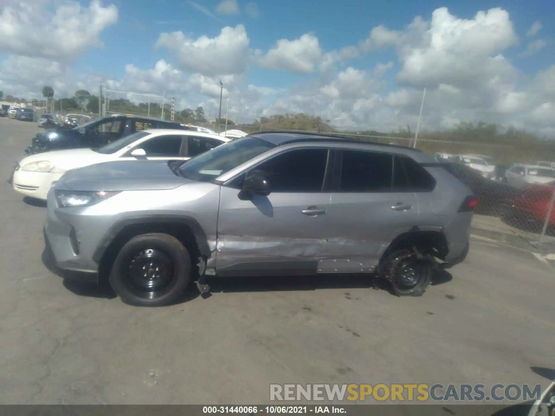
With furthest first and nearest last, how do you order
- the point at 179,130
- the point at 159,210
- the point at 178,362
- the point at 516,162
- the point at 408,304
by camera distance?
1. the point at 516,162
2. the point at 179,130
3. the point at 408,304
4. the point at 159,210
5. the point at 178,362

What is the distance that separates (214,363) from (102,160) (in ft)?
17.8

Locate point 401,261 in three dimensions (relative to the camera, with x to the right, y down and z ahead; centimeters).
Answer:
(152, 65, 535)

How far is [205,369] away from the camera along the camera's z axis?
348 cm

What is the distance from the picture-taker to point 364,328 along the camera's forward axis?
4.54 meters

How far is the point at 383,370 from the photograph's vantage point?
3793mm

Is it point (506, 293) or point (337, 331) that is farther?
point (506, 293)

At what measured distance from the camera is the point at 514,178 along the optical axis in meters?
10.8

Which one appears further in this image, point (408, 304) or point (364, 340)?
point (408, 304)

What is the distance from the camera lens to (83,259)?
412 centimetres

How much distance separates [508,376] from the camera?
13.0ft

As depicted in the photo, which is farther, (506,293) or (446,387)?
(506,293)

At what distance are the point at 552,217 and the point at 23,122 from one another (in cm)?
5229

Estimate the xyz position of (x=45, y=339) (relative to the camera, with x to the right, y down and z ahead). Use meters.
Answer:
(-1.94, 1.10, 3.67)

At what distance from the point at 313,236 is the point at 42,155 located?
5651mm

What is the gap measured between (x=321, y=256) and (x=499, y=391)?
6.86ft

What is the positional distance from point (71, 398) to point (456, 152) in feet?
36.2

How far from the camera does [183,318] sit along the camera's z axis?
4.26m

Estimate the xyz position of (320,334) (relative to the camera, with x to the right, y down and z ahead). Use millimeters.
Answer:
(415, 1238, 4262)

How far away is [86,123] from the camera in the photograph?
11.9 m

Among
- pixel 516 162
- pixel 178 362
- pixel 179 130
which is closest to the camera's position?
pixel 178 362

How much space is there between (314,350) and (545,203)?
7.94m

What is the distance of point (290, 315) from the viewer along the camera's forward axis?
461cm
